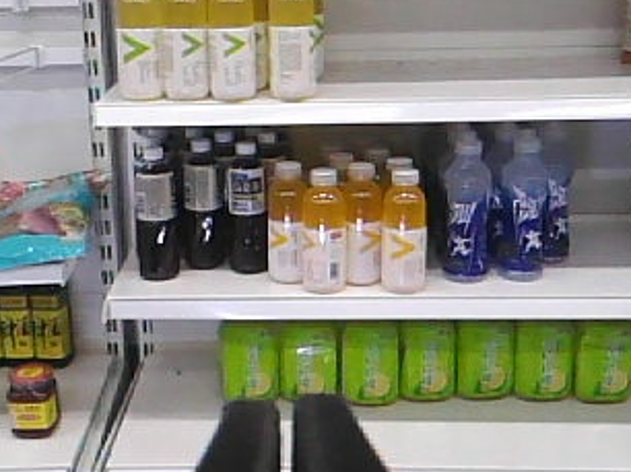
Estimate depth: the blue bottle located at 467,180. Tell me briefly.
About 1.532 m.
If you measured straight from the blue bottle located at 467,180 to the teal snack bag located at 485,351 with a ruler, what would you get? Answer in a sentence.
That's roughly 0.313 m.
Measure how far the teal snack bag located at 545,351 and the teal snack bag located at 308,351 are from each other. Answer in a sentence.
The distance is about 0.386 m.
